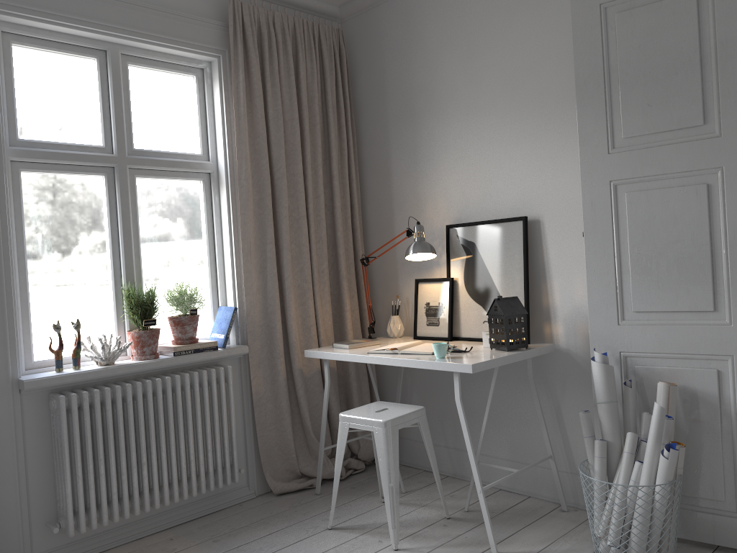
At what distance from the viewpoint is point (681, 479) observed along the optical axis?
236cm

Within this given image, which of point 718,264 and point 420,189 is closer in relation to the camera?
point 718,264

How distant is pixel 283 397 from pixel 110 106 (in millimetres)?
1700

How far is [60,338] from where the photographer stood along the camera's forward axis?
2793 mm

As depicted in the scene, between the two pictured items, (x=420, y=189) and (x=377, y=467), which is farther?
(x=420, y=189)

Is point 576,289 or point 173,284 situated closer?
point 576,289

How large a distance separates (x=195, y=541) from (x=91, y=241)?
57.8 inches

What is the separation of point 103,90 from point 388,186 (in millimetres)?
1610

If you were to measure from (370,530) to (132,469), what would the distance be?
111 centimetres

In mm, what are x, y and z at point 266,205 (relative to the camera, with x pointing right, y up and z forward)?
(-544, 367, 3410)

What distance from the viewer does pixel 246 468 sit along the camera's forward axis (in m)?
3.42

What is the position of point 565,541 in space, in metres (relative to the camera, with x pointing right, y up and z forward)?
(0.82, -1.12, 2.66)

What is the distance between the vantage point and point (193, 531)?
119 inches

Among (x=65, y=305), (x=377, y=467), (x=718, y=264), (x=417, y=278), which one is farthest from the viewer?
(x=417, y=278)

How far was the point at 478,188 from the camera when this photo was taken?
10.9ft

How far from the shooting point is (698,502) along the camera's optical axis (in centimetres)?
253

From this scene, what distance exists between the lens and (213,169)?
3422 mm

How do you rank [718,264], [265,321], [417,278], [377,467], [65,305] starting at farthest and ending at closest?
[417,278], [265,321], [377,467], [65,305], [718,264]

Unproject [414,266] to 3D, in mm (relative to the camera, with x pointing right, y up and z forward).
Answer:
(263, 43, 3676)

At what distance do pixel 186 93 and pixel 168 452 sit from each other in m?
1.84

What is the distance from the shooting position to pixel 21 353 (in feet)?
9.01

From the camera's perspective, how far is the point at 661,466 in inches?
91.1

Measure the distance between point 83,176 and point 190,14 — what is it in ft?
3.27
